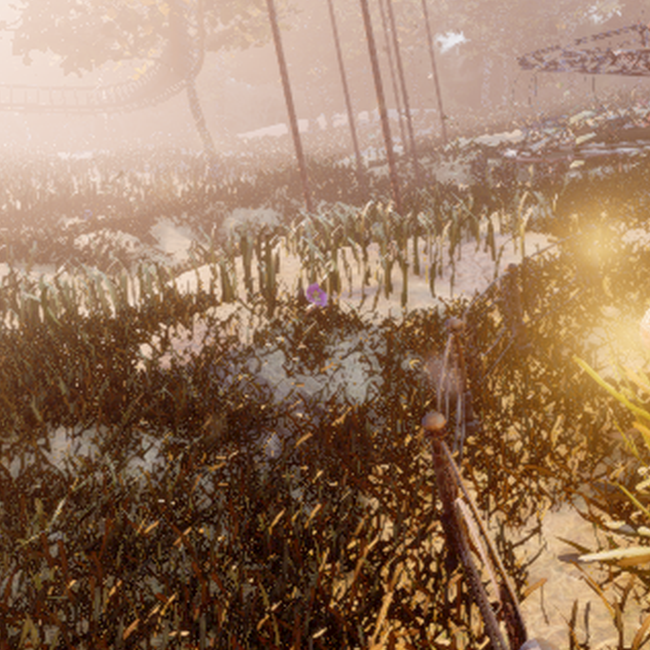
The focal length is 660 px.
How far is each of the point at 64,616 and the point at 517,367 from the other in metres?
5.41

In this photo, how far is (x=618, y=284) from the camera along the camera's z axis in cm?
911

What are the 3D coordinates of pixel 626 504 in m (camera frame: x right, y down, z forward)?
(2.19, 1.27, 5.09)

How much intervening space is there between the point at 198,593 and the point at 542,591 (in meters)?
2.33

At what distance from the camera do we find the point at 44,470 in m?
5.96

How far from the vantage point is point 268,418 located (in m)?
7.12

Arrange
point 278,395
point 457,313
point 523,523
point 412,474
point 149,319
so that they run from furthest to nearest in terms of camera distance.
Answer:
point 457,313, point 149,319, point 278,395, point 412,474, point 523,523

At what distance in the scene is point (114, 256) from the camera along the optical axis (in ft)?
58.0

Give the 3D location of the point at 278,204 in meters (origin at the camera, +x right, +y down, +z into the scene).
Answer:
(-1.73, -4.52, 23.54)

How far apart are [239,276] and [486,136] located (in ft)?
104

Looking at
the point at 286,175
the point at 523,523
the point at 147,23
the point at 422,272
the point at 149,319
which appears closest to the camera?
the point at 523,523

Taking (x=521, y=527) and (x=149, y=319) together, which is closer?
(x=521, y=527)

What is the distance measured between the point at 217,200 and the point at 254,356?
15396 mm

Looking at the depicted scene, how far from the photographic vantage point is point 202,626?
3697 millimetres

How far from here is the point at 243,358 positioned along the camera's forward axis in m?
7.55

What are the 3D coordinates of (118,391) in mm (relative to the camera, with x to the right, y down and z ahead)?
(-2245, 665, 7194)

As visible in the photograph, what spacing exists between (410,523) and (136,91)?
44876 millimetres

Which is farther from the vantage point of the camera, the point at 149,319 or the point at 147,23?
the point at 147,23

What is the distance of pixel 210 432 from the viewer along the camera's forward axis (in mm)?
6490

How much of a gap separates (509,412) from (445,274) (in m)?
4.57

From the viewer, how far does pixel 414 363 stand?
8.45m

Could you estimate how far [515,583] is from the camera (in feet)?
14.9

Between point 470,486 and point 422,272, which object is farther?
point 422,272
